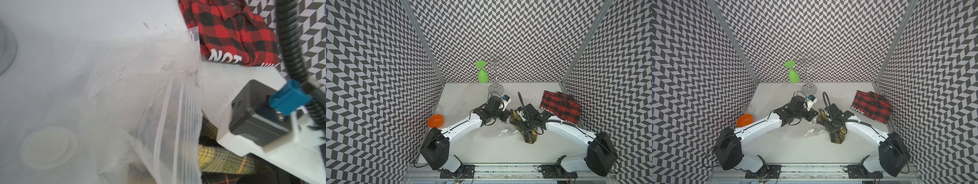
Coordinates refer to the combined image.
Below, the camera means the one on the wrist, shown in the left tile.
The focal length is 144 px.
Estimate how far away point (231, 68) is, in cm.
40.5
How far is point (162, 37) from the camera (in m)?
0.351
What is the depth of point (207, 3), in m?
0.412
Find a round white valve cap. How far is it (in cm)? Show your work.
Position in the image: (49, 147)
Edge pixels: (43, 128), (54, 167)
Apparent size = √((54 - 43)² + (167 - 128)²) = 41 px
Physical size ≈ 5.8 cm
Distance from the camera = focal length × physical size / apparent size = 144 × 5.8 / 41 = 20.4 cm
